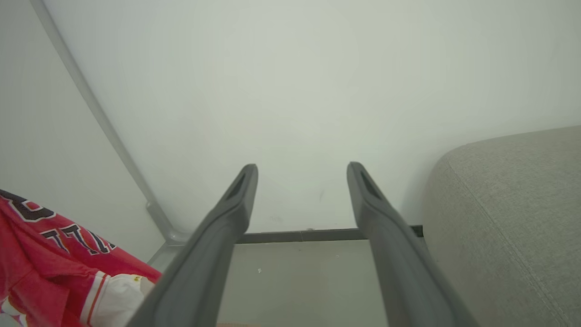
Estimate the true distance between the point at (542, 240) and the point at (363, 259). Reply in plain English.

Roughly 47.6 cm.

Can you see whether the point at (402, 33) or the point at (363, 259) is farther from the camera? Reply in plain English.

I'd go with the point at (363, 259).

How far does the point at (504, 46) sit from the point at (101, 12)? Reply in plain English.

Just about 87.5 cm.

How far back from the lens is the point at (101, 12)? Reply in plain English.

Its depth is about 52.1 cm.

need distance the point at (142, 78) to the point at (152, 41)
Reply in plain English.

Around 10.5 cm, point to point.

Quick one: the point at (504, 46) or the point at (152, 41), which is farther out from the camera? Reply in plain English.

The point at (152, 41) is farther.

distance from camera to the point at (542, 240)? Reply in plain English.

The point at (542, 240) sits about 23.3 cm away.

